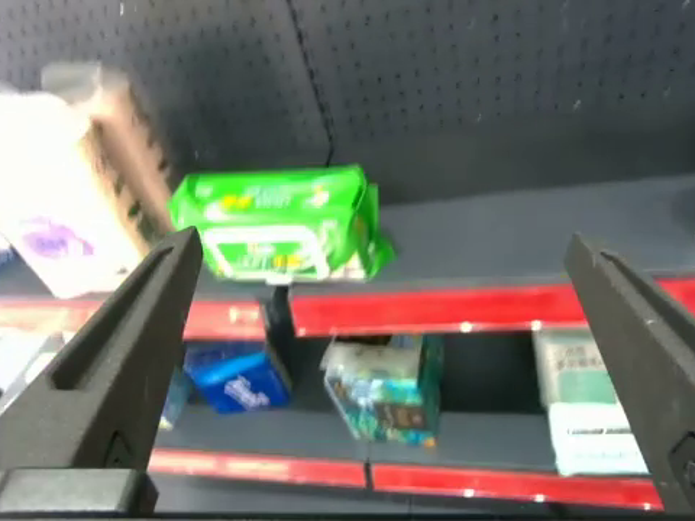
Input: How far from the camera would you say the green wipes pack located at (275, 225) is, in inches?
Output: It's roughly 16.9 inches from the lens.
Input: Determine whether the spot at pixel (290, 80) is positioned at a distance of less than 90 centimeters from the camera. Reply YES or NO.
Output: YES
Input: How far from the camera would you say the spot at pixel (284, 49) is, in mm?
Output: Somewhere near 635 millimeters.
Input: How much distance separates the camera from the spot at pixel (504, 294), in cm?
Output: 43.0 centimeters.
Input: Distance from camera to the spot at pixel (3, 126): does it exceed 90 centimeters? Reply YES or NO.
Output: NO
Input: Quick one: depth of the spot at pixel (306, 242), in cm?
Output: Somewhere near 43.5 centimeters.
